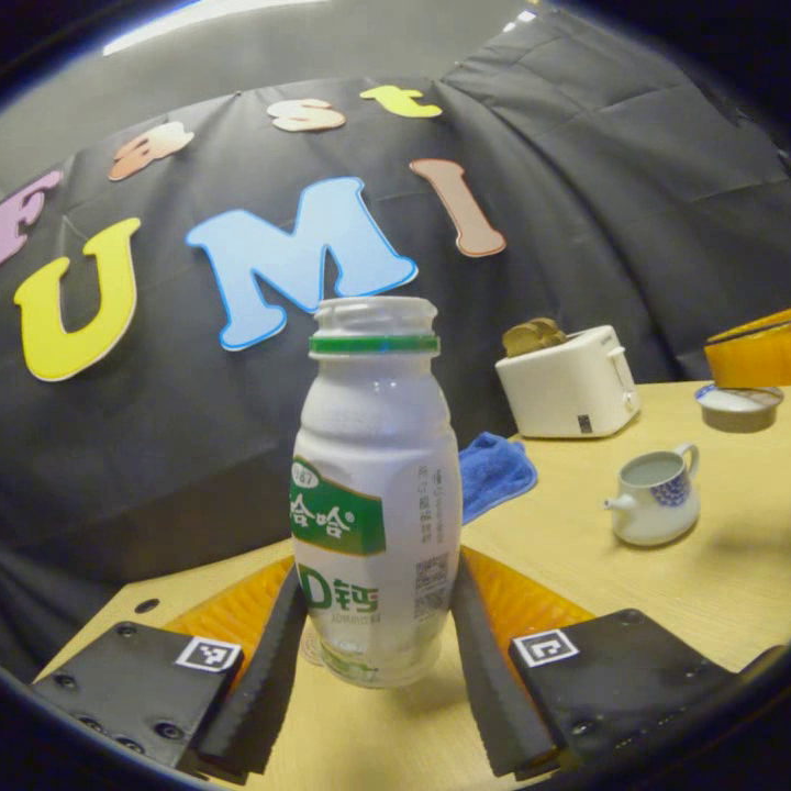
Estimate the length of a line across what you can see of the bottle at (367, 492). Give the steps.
True size ≈ 5.0 cm
Opposite edges: (290, 492), (460, 492)
Size in the image = 460 - 290 = 170 px
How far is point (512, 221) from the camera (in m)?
0.612
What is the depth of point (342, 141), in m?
0.622
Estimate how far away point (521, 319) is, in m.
0.636
